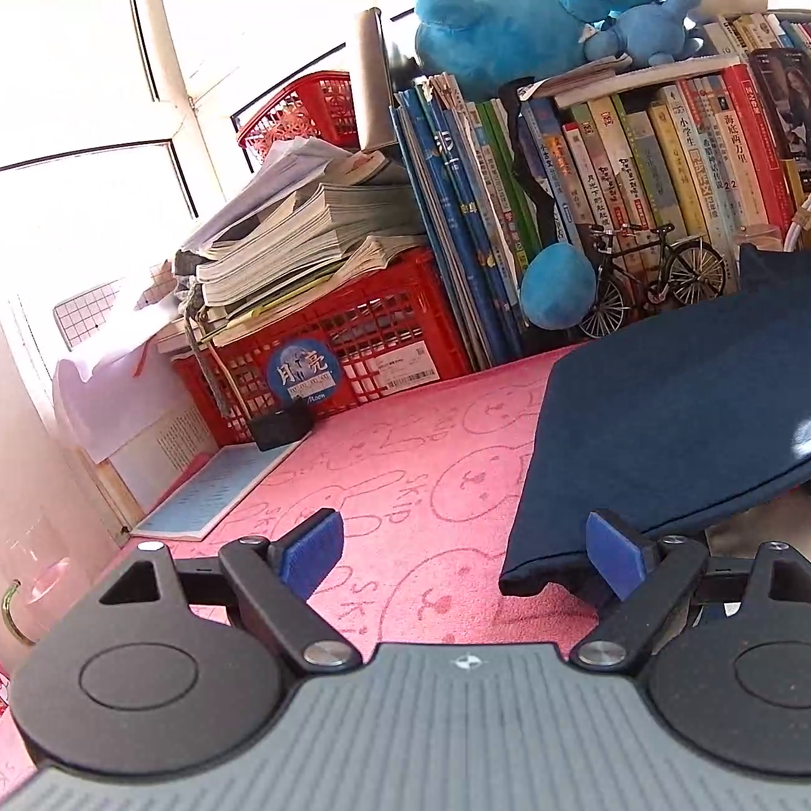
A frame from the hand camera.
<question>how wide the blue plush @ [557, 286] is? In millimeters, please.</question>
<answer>I'd put it at 65mm.</answer>
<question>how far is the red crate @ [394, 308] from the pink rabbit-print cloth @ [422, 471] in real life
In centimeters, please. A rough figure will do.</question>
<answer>Roughly 19cm.</answer>
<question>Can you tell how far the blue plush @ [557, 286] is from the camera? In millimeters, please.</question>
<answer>The camera is 384mm from the blue plush @ [557, 286].</answer>
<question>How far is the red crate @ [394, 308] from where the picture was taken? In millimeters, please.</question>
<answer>Roughly 435mm.</answer>
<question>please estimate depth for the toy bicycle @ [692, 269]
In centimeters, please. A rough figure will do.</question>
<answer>The depth is 40cm.</answer>
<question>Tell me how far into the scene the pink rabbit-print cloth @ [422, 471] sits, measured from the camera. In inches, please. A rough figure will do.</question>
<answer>It's 12in away.</answer>
